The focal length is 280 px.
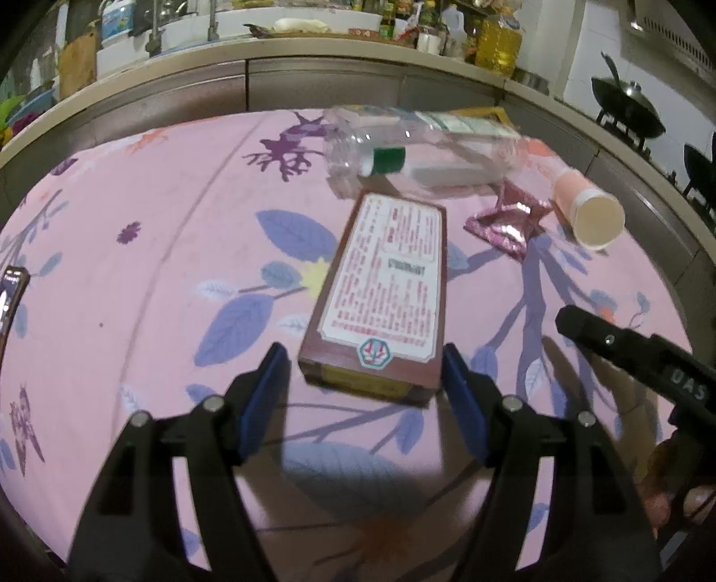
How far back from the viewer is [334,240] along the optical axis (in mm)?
175

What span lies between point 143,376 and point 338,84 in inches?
25.41

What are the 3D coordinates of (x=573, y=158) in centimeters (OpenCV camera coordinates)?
(56.6, -33.3, 52.1)

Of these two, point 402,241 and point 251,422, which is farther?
point 402,241

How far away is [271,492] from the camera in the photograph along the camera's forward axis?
0.284ft

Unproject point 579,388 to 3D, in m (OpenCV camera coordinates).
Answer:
(0.139, 0.068, 0.127)

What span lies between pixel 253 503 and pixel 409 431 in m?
0.078

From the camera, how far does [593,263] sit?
0.678 ft

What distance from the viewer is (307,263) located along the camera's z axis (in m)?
0.161

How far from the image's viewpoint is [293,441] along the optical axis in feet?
0.336

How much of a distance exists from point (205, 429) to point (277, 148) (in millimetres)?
268

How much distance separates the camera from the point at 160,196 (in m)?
0.191

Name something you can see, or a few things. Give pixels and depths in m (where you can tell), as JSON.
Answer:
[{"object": "crumpled foil wrapper", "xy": [508, 220], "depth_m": 0.192}, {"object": "box", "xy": [385, 291], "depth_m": 0.126}, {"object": "paper cup", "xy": [589, 208], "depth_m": 0.188}, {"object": "clear bottle", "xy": [416, 157]}, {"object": "phone", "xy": [11, 296]}, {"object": "tablecloth", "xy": [157, 269], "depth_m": 0.143}]

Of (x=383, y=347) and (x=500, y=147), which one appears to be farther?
(x=500, y=147)

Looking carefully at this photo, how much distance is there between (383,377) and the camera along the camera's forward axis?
0.340 feet

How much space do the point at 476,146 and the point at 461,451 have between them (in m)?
0.225

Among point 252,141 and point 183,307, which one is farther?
point 252,141

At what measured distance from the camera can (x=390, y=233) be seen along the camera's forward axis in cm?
14.8
